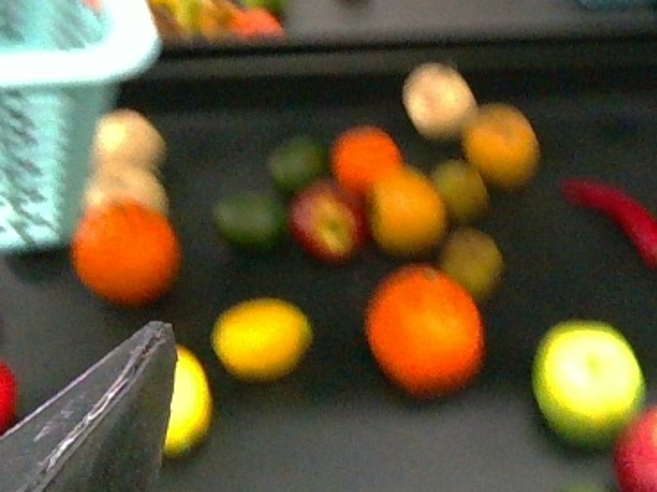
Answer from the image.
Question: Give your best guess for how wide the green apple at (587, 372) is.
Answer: Approximately 8.5 centimetres.

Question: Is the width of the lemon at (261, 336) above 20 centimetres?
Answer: No.

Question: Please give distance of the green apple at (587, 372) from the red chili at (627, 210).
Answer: Approximately 29.0 centimetres.

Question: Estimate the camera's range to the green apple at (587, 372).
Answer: Approximately 56.0 centimetres.

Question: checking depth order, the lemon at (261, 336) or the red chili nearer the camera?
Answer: The lemon.

